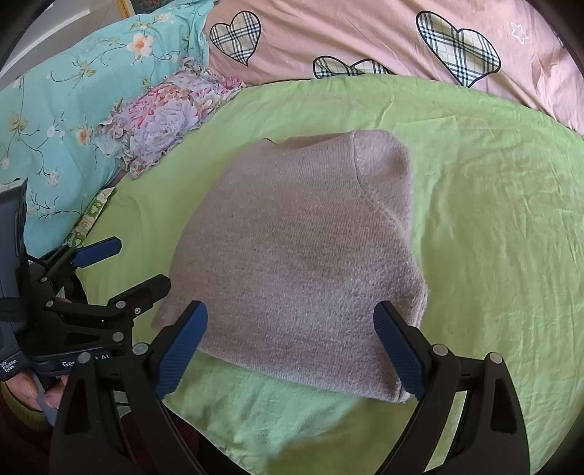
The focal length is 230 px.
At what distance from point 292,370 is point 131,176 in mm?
612

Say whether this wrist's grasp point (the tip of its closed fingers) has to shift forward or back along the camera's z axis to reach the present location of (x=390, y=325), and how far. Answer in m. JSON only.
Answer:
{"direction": "back", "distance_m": 0.039}

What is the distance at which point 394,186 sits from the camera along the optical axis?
0.19m

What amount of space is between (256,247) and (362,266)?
0.08 m

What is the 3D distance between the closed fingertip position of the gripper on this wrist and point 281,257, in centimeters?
4.4

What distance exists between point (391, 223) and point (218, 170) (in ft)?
1.03

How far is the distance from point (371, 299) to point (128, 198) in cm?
51.5

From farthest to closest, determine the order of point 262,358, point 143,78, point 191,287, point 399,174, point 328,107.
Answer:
1. point 143,78
2. point 328,107
3. point 399,174
4. point 191,287
5. point 262,358

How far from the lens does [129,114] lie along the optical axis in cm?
43.2

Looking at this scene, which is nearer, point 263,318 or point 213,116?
point 263,318

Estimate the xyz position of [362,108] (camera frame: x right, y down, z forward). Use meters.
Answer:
(0.141, -0.252, 0.360)

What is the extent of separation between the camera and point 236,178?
23.4cm

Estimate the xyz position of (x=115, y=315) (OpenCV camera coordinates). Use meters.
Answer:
(-0.101, 0.043, 0.096)

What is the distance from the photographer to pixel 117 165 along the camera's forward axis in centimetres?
48.0

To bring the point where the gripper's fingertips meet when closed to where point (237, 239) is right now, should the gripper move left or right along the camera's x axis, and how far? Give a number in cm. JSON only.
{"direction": "left", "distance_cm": 4.4}

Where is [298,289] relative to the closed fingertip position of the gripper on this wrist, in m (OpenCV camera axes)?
(0.005, -0.001, 0.028)

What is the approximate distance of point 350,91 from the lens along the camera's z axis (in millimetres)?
402

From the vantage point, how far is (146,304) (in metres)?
0.13

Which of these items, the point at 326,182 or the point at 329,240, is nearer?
the point at 329,240

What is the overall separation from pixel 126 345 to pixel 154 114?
62.4 centimetres

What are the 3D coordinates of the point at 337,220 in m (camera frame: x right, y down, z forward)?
(0.036, -0.015, 0.168)

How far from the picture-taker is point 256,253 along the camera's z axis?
17.2 centimetres

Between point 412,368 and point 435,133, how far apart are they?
382 mm

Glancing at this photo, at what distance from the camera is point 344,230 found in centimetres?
16.1

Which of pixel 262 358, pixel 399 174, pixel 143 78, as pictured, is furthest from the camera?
pixel 143 78

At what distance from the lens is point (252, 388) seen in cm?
15.7

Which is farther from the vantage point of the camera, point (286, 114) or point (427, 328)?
point (286, 114)
